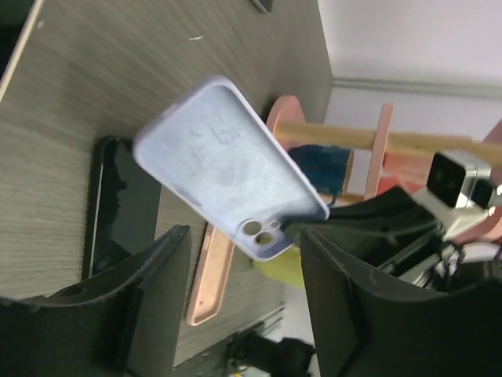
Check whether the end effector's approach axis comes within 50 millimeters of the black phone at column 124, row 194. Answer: nope
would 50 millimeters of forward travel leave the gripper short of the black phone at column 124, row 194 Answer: yep
